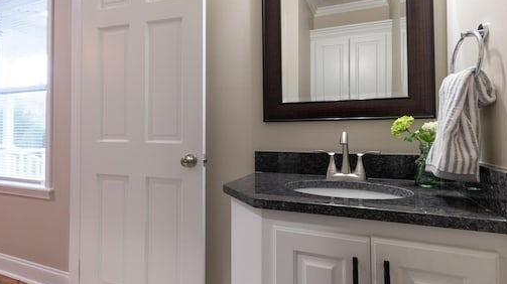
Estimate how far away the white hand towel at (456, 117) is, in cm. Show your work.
Edges: (473, 67), (450, 179)
True size ≈ 32.5 cm
Apparent size = √((473 - 450)² + (179 - 67)²) = 114 px
Focal length ≈ 300 px
Distance from the camera = focal length × true size / apparent size = 300 × 32.5 / 114 = 85.5 cm
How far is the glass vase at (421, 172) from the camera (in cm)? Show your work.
Edges: (426, 142), (426, 187)
True size ≈ 16.9 cm
Apparent size = 187 - 142 = 45 px
Distance from the camera = focal length × true size / apparent size = 300 × 16.9 / 45 = 112.7 cm
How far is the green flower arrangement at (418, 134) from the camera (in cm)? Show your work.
Edges: (391, 124), (435, 134)
True size ≈ 17.2 cm
Apparent size = √((435 - 391)² + (134 - 124)²) = 45 px
Distance from the camera = focal length × true size / apparent size = 300 × 17.2 / 45 = 114.7 cm
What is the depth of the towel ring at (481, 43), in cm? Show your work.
Edges: (487, 24), (476, 72)
True size ≈ 14.5 cm
Apparent size = √((487 - 476)² + (72 - 24)²) = 49 px
Distance from the camera = focal length × true size / apparent size = 300 × 14.5 / 49 = 88.8 cm
